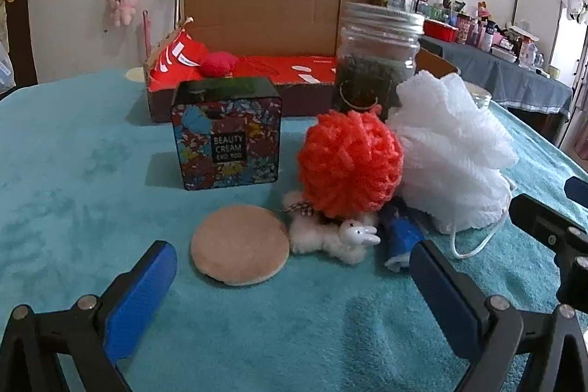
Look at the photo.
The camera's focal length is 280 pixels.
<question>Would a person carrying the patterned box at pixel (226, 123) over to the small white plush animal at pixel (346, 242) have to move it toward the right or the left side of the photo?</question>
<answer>right</answer>
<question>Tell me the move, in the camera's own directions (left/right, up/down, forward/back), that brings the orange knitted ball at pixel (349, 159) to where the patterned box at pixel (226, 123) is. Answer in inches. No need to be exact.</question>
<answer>3 inches left, 1 inch up, 2 inches forward</answer>
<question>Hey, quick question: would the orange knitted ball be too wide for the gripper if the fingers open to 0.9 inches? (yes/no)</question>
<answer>yes</answer>
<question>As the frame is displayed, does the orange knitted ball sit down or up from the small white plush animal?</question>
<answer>up</answer>
